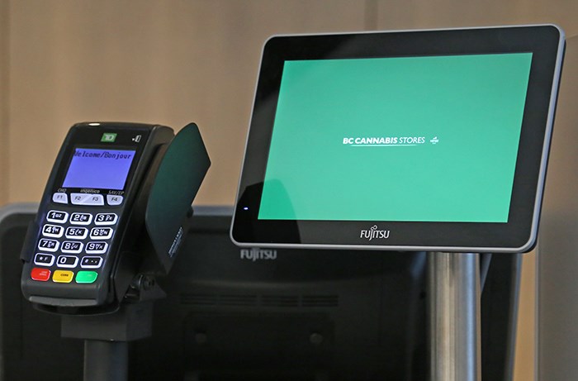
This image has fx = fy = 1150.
Looking at the terminal keypad at (73, 246), how wide is it? Reply in plain English. The real width of the terminal keypad at (73, 246) is roughly 7.6 centimeters.
What's the real length of the black bezel of tablet at (407, 230), longest dimension? Reply in plain English. The longest side of the black bezel of tablet at (407, 230) is approximately 30.2 centimeters.
Could you tell me how long the tablet monitor at (400, 139) is in the real world? Reply in plain English. The true length of the tablet monitor at (400, 139), not its pixel size, is 29.8 centimeters.
